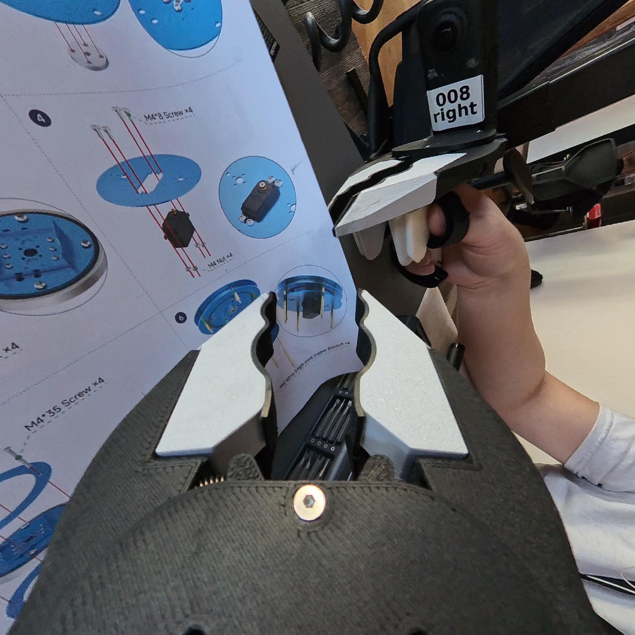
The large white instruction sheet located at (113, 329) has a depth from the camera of 10.4 cm.
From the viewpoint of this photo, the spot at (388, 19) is 132.1 cm away.
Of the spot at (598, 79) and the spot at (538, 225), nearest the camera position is the spot at (598, 79).
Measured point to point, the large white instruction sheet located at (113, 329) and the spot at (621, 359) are 306.8 cm apart.
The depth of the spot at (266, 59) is 15.1 cm.
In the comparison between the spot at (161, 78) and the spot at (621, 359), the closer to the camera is the spot at (161, 78).
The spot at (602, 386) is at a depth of 194.8 cm.
